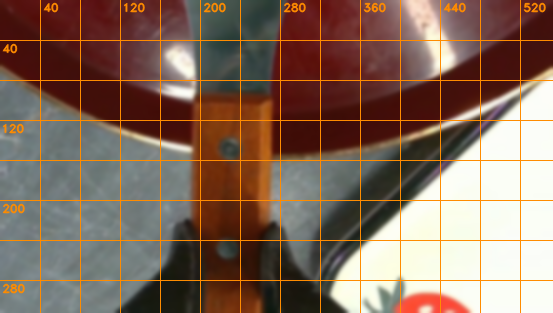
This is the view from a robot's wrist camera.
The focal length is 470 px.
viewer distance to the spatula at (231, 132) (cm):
12.8
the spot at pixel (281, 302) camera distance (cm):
8.6
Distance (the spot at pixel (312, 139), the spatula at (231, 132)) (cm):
5.1
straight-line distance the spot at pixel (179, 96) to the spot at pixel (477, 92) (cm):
10.8
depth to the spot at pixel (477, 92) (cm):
17.0
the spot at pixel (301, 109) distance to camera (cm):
18.5
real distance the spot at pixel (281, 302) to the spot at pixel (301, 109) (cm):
10.9
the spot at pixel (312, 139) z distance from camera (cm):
17.3
